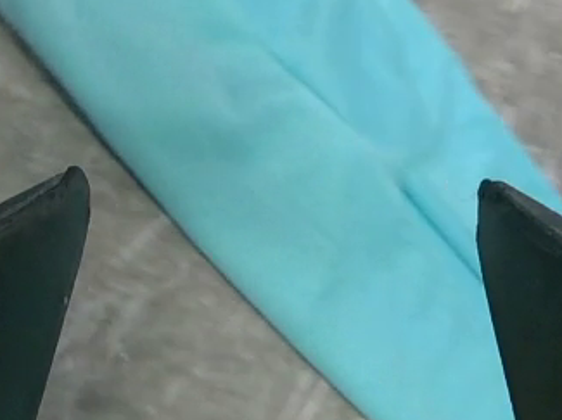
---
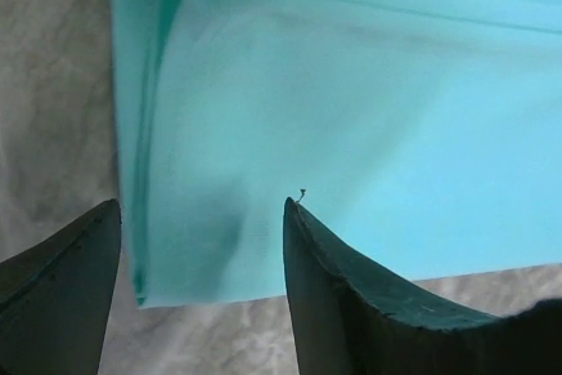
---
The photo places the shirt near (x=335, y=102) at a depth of 6.8 inches.
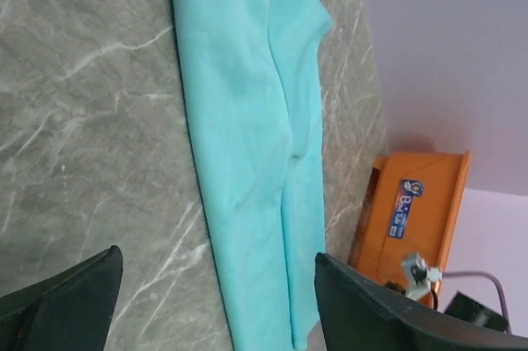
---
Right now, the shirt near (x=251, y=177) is 7.2 inches from the gripper tips.
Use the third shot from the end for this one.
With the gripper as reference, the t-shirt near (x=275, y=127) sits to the left.
